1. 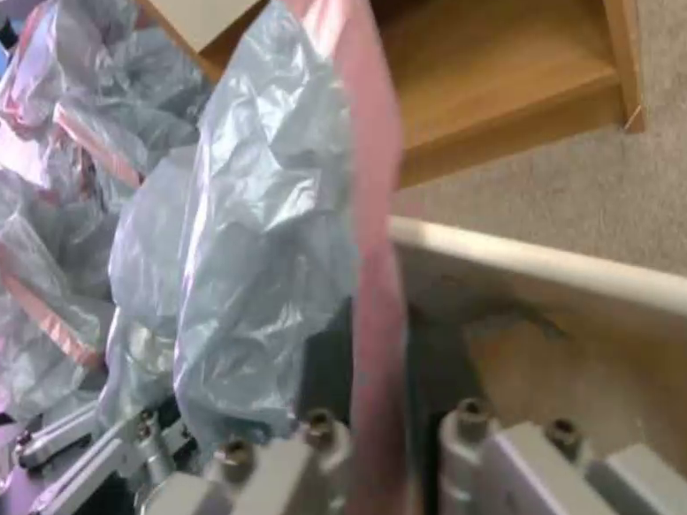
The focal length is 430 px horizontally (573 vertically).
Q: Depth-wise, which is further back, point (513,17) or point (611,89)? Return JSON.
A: {"value": "point (513,17)"}
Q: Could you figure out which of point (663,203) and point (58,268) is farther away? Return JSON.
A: {"value": "point (58,268)"}
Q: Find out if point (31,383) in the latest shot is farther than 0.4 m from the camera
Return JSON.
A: {"value": true}
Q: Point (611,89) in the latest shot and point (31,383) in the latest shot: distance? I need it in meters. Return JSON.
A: {"value_m": 0.854}
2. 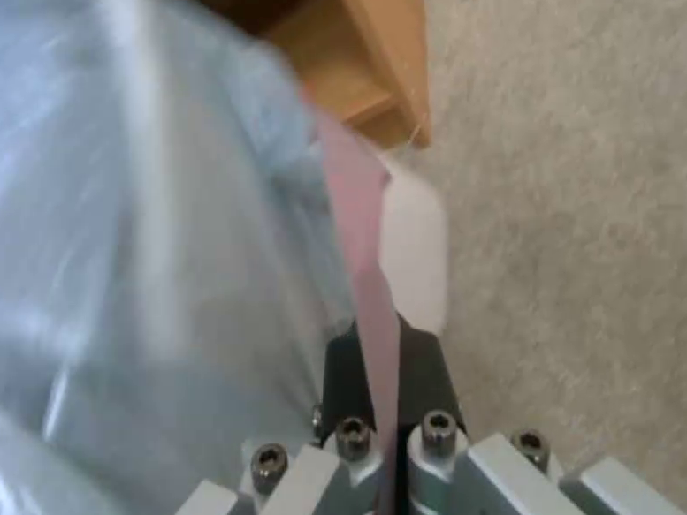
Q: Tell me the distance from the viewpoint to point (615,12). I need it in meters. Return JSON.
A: {"value_m": 0.441}
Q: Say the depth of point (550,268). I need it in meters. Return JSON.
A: {"value_m": 0.386}
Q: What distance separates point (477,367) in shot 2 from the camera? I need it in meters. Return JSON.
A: {"value_m": 0.392}
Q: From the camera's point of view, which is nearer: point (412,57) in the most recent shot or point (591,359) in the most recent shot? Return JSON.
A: {"value": "point (591,359) in the most recent shot"}
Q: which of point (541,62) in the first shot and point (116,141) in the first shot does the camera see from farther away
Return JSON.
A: {"value": "point (116,141) in the first shot"}
